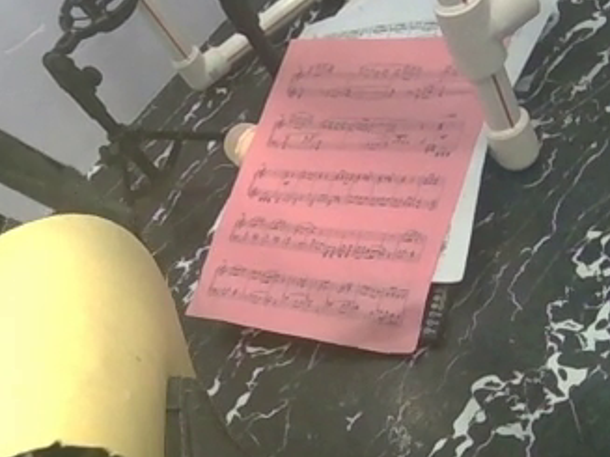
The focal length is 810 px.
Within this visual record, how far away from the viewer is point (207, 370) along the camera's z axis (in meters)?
0.693

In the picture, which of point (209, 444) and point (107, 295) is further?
point (107, 295)

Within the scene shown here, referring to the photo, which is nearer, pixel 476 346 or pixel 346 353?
pixel 476 346

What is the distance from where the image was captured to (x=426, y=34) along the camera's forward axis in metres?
0.755

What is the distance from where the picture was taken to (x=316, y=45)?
31.28 inches

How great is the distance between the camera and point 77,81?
0.745 metres

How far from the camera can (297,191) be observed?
718 mm

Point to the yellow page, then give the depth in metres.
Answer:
(41, 336), 0.129 metres

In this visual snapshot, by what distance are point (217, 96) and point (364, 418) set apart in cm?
45.7

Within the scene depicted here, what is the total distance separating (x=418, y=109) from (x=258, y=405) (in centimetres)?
28.2

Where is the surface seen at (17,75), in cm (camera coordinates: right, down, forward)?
(-33.7, -18.0, 92.3)

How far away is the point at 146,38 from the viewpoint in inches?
39.84

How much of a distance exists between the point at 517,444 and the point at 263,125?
374mm

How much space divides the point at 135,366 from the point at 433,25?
2.215 ft

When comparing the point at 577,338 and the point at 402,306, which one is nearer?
the point at 577,338

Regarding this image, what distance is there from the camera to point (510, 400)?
0.563 meters

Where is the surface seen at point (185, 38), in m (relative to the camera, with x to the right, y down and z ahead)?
(-0.134, -0.207, 0.895)

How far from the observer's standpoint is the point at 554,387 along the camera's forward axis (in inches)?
21.89
